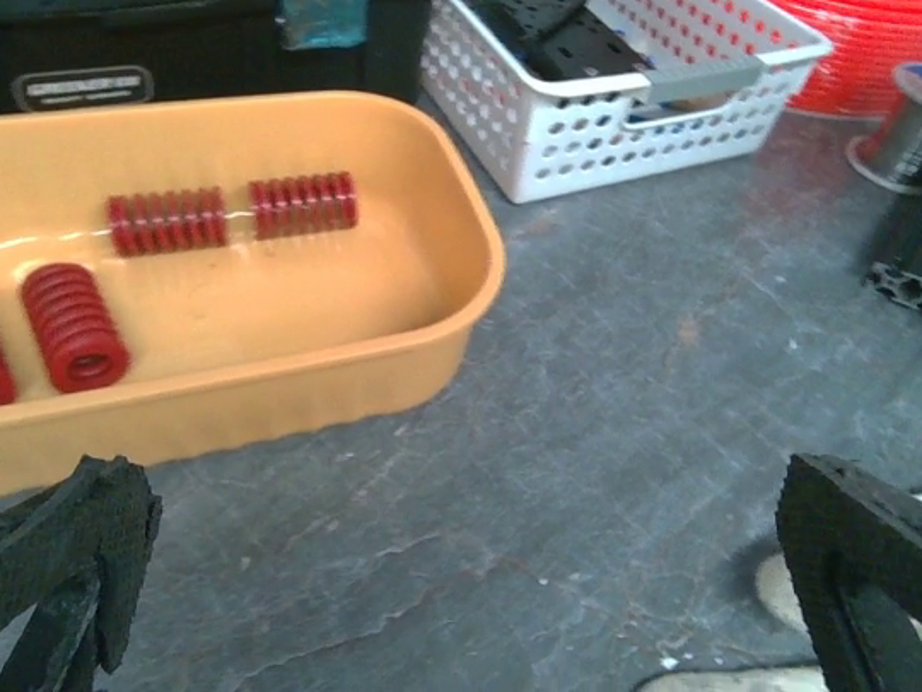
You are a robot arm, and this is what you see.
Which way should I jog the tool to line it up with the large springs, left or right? left
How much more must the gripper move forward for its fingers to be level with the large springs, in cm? about 16.0 cm
